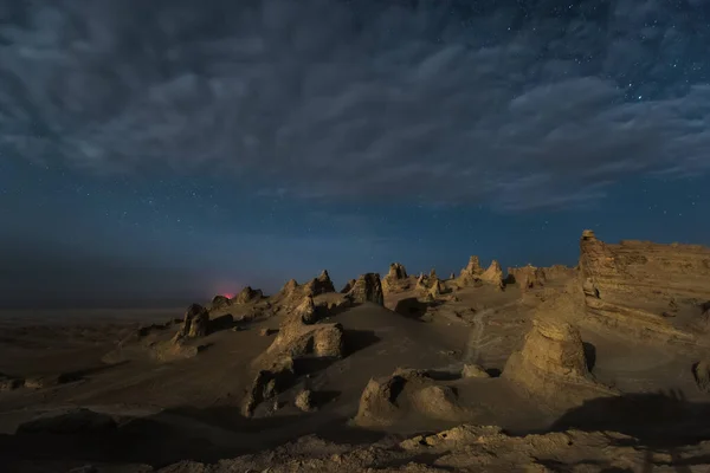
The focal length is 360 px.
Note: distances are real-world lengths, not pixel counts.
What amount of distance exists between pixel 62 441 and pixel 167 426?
421 centimetres

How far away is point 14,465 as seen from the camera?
10281mm

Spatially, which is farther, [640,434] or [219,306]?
[219,306]

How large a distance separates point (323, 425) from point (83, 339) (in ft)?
111

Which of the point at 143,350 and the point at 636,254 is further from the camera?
the point at 143,350

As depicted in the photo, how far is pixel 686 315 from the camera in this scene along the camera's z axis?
1895 centimetres

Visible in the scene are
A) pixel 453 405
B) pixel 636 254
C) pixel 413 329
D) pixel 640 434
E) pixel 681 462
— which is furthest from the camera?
pixel 413 329

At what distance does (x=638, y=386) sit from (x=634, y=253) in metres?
10.8

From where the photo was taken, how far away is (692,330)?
17.7 meters

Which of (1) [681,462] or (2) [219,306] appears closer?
(1) [681,462]

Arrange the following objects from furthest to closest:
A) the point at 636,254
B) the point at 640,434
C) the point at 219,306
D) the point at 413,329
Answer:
the point at 219,306
the point at 413,329
the point at 636,254
the point at 640,434

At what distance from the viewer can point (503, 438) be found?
783 cm

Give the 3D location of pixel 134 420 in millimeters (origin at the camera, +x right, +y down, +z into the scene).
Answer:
(-9743, 8123, 15945)

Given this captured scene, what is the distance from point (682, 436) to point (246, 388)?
18.3 m

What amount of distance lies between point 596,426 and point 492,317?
81.2 feet

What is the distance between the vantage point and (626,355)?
17.8m

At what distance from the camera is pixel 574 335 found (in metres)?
15.6

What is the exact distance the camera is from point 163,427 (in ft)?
52.7

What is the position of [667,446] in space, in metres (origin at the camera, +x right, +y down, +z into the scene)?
(6.54, 4.39, 7.54)

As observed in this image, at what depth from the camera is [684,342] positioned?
1741 cm

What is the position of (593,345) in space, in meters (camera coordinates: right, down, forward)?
(12.53, 5.75, 18.98)

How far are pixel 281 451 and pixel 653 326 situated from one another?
63.5 ft

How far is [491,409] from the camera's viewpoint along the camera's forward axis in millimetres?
13914
